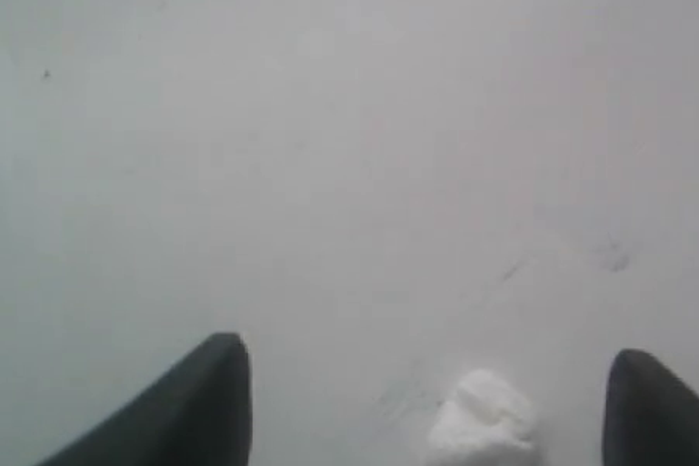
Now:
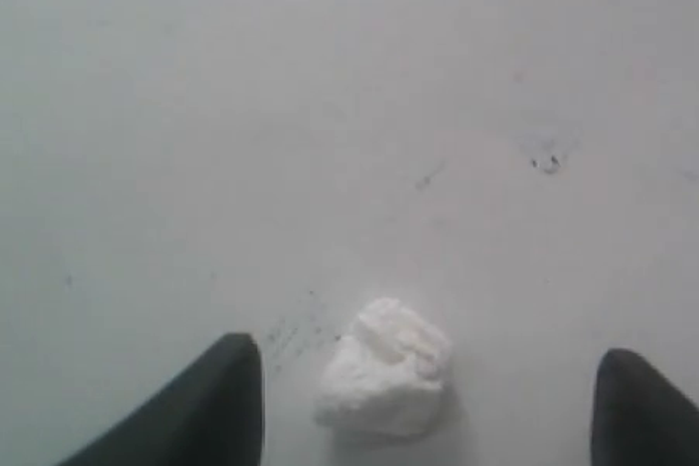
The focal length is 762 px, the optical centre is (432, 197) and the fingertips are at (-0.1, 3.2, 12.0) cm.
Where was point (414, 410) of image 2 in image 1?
[509, 465]
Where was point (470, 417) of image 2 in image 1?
out of view
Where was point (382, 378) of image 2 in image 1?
[481, 436]
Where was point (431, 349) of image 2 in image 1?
[521, 414]
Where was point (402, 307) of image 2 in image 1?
[495, 378]
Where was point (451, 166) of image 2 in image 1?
[533, 262]
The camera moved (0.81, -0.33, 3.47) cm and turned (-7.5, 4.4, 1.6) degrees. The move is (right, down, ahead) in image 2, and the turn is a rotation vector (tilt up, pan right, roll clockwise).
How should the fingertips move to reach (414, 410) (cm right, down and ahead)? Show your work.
Match in image 1: (509, 465)
Lens distortion: small
With the camera's turn undone = (509, 465) rotated by (7.5, -4.4, -1.6) degrees = (454, 355)
Shift in y = 355 - 410 = -55 px
Pixels from centre = 355 - 197 = 158 px
Depth = (focal length × move down - pixels from centre × move ahead) / shift = (762 × (-0.33) - 158 × 3.47) / (-55) = (-251.46 - 548.26) / (-55) = -799.72 / (-55) = 14.5 cm
Right of the camera = (x - centre x) × depth / focal length = (414 - 432) × 14.5 / 762 = -0.3 cm
Down from the camera = (y - centre y) × depth / focal length = (410 - 197) × 14.5 / 762 = 4.1 cm
Offset = (right, down, depth) - fingertips = (-0.3, 4.1, 14.5) - (-0.1, 3.2, 12.0) = (-0.2, 0.9, 2.5) cm
Between the fingers? no
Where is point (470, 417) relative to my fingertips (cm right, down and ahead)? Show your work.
Match in image 1: out of view, so can't triangulate
Estimated depth ≈ 15.1 cm
Right of the camera = (x - centre x) × depth / focal length = (470 - 432) × 15.1 / 762 = 0.8 cm
Down from the camera = (y - centre y) × depth / focal length = (417 - 197) × 15.1 / 762 = 4.4 cm
Offset = (right, down, depth) - fingertips = (0.8, 4.4, 15.1) - (-0.1, 3.2, 12.0) = (0.9, 1.2, 3.1) cm
Between the fingers? no
